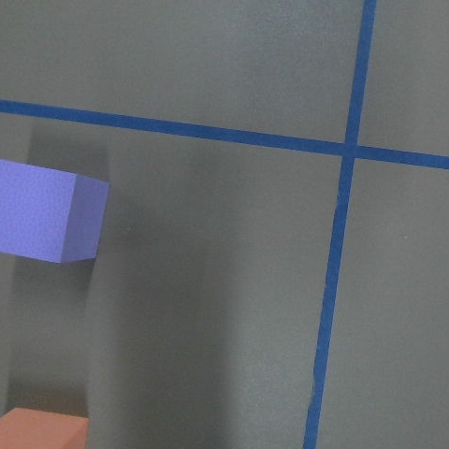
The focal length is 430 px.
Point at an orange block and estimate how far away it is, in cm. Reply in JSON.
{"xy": [23, 429], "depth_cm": 31.3}
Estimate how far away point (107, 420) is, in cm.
34.3
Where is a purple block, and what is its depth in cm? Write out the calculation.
Pixel: (40, 212)
Edges: (32, 257), (49, 169)
Size in the image = √((49 - 32)² + (257 - 169)²) = 90 px
Physical size ≈ 5.9 cm
Distance = focal length · physical size / size in the image = 430 · 5.9 / 90 = 28.2 cm
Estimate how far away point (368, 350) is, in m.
0.34
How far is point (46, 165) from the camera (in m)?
0.34
